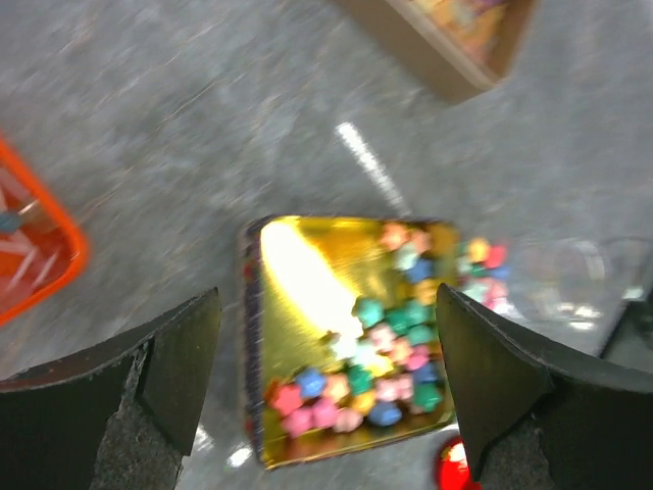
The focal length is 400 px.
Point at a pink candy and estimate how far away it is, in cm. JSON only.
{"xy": [418, 357], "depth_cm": 34.8}
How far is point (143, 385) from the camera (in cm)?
8.9
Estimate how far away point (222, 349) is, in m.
0.297
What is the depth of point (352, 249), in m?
0.340
